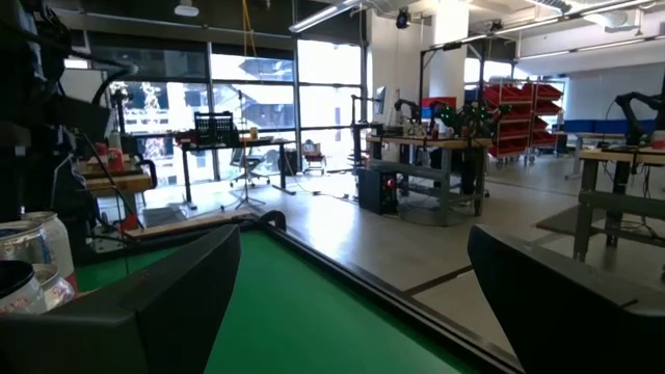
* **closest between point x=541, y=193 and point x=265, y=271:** point x=265, y=271
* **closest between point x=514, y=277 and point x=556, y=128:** point x=514, y=277
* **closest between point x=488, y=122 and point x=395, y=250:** point x=395, y=250
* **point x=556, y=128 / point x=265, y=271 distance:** 5.51m
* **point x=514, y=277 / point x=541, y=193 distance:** 4.62m
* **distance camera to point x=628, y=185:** 2.42m
